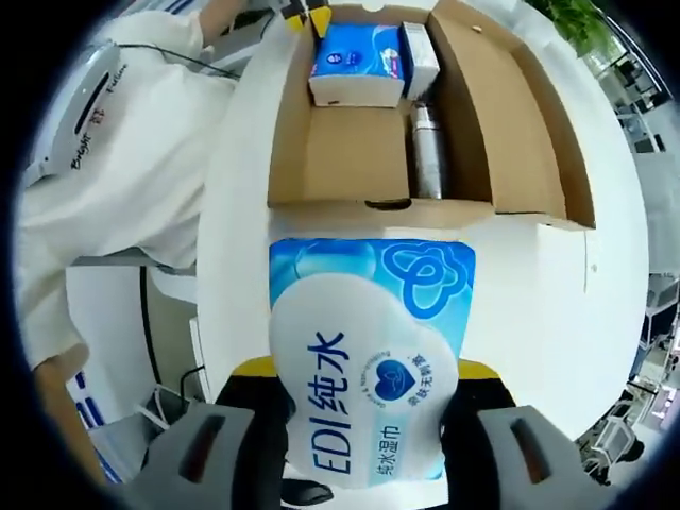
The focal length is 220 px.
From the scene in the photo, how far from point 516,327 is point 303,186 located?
0.304 m

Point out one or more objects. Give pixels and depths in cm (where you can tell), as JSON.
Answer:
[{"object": "white worktop", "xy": [553, 308]}, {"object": "brown cardboard shoe box", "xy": [425, 207], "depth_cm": 14.2}, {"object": "blue-and-white wet-wipe pack", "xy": [366, 356], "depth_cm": 7.1}]

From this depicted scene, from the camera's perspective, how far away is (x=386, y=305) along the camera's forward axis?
75mm

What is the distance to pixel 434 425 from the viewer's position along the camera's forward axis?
0.063 meters

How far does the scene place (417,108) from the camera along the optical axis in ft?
0.659

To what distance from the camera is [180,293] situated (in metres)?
0.316

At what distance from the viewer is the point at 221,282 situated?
221mm

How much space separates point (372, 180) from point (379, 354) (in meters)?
0.186

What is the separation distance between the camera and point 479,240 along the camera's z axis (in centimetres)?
22.4

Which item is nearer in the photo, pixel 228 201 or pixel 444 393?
pixel 444 393

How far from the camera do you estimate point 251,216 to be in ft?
0.732

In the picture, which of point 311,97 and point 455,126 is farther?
point 311,97

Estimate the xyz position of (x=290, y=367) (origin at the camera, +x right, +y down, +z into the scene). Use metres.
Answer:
(-0.025, 0.041, 0.074)

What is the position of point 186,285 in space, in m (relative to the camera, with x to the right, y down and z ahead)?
(-0.312, 0.048, 0.316)

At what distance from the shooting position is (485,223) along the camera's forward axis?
0.225 metres

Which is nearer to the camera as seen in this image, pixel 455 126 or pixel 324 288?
pixel 324 288

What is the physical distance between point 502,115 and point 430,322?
203 mm

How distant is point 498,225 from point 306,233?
0.219m
